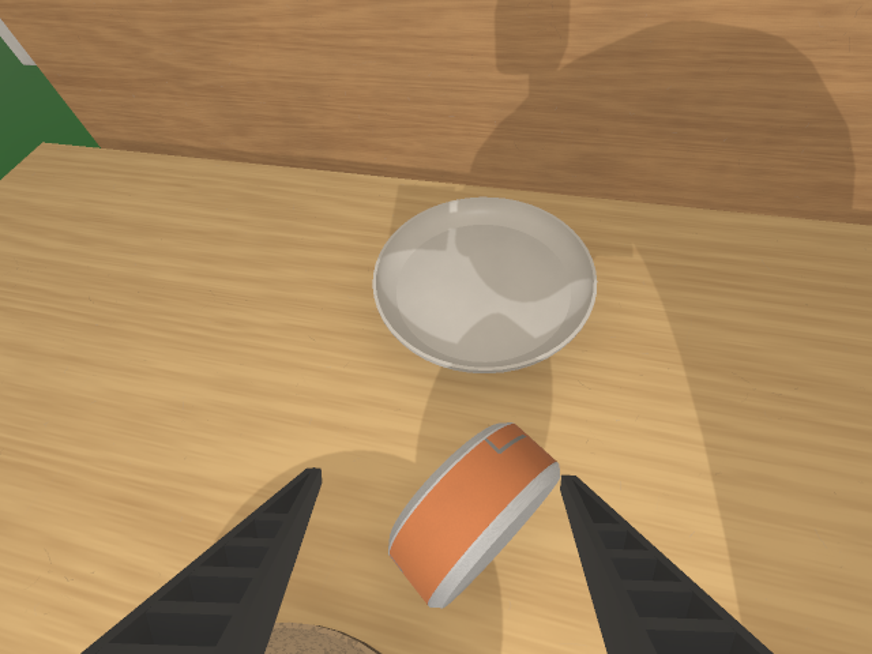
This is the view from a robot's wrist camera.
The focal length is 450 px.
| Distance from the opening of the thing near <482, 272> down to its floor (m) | 0.016 |
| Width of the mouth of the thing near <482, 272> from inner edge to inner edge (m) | 0.152 |
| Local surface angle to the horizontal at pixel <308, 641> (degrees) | 72 |
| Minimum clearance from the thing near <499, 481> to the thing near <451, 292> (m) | 0.049 |
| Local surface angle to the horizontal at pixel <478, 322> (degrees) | 0 |
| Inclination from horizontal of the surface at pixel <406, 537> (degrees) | 49 |
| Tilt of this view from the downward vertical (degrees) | 34 |
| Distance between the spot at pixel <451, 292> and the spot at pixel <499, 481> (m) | 0.176 |
